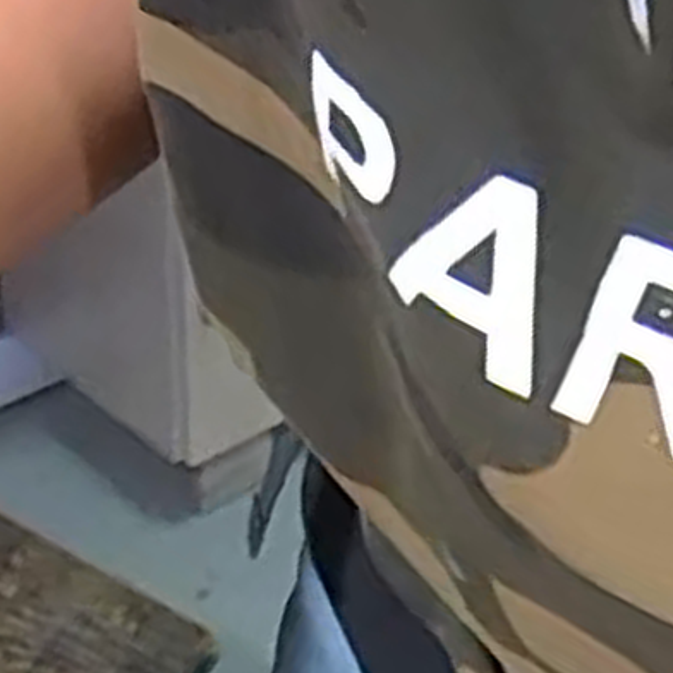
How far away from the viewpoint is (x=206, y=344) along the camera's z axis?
1651 millimetres

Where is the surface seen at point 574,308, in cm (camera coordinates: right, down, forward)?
(3.8, -0.5, 22.3)

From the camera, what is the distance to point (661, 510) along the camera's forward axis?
226 mm

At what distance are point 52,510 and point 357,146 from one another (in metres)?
1.333

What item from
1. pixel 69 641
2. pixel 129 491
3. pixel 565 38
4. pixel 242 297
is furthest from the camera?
pixel 129 491

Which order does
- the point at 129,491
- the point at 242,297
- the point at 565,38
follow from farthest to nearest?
the point at 129,491 → the point at 242,297 → the point at 565,38

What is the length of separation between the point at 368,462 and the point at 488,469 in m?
0.056

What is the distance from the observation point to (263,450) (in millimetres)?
1683

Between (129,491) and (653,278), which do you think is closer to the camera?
(653,278)

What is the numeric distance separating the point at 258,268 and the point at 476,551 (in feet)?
0.233

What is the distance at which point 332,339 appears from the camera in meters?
0.277

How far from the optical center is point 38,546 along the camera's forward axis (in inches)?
39.43

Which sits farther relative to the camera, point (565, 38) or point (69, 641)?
point (69, 641)

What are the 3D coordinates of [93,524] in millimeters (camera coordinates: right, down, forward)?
(-275, 213, 1535)

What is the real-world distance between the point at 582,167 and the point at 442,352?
0.127 feet

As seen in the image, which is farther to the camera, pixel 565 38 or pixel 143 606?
pixel 143 606

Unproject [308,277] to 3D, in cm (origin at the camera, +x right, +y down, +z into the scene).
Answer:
(-0.6, -1.2, 27.2)

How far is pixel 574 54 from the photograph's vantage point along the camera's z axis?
21.9 cm

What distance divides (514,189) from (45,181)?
13.9 centimetres

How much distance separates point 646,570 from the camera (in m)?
0.230

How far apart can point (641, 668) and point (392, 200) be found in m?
0.092

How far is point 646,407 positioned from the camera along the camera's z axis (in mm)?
225

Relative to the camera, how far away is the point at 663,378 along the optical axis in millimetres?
223
